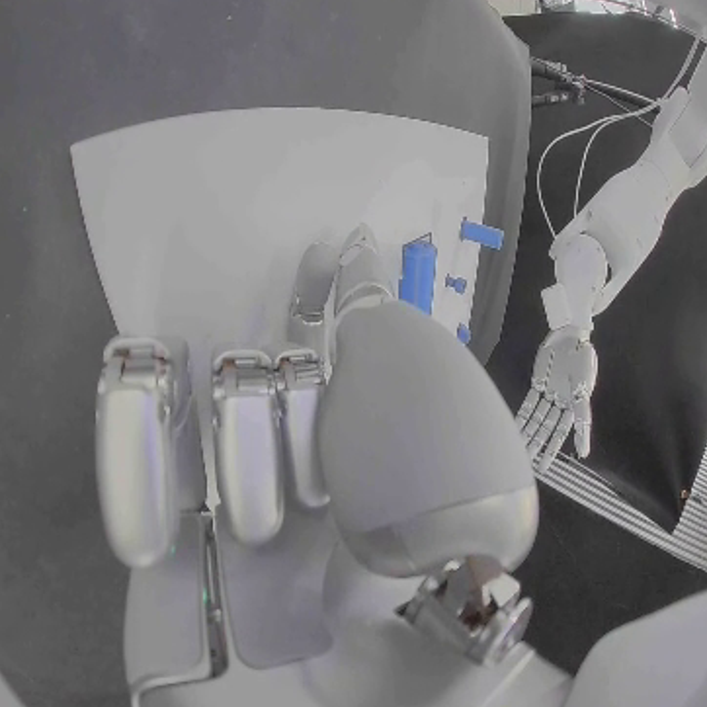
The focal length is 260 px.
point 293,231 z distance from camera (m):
0.119
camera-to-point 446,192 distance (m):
0.220
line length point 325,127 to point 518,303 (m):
0.904
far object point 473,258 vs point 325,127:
point 473,258
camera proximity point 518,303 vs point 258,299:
point 258,299
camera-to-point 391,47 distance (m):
0.125
